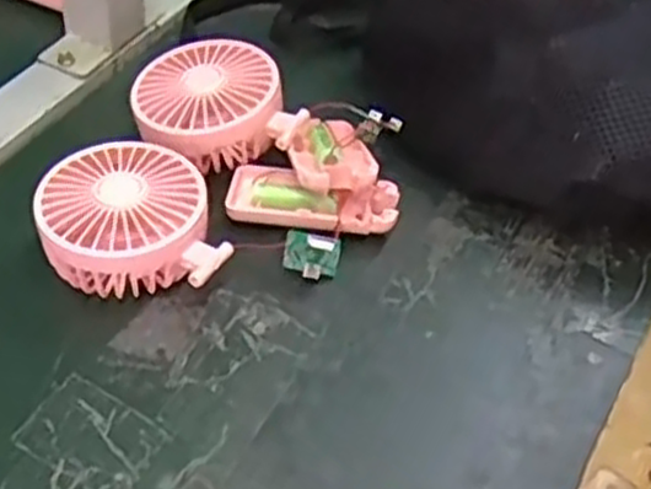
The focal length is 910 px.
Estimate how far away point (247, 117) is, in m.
0.503
